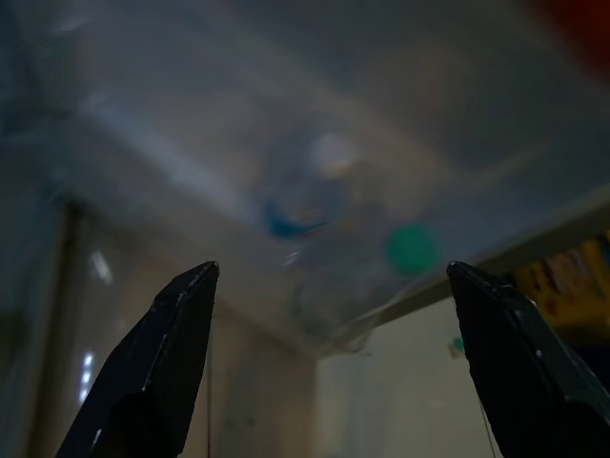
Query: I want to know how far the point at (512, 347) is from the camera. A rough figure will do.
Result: 3 in.
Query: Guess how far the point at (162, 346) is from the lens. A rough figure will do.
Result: 3 in.
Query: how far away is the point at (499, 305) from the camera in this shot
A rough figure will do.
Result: 3 in.
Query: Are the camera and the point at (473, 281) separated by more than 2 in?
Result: Yes.
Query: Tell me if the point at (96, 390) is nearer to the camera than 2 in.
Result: No.
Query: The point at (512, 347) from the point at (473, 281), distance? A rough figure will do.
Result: 1 in.
